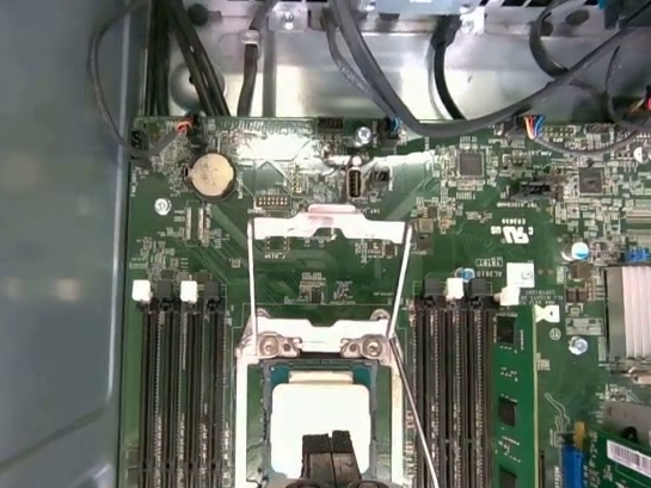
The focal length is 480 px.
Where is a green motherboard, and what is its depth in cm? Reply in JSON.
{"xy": [522, 236], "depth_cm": 22.3}
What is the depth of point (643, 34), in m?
0.221
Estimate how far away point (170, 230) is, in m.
0.221
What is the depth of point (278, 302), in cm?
21.9
